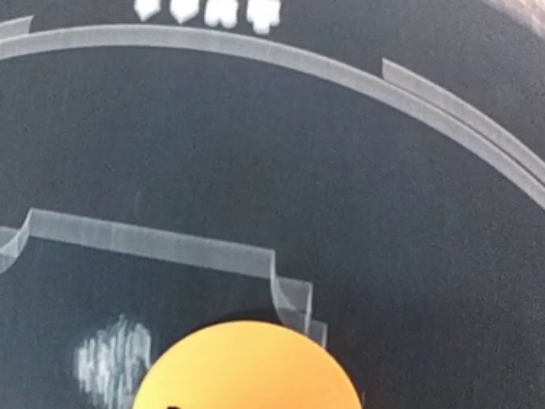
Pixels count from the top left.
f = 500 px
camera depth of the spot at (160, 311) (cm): 10.4
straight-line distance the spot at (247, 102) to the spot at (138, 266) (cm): 4.7
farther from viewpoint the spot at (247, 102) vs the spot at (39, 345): spot at (247, 102)
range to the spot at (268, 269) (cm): 10.8
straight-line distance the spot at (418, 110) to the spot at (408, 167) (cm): 1.7
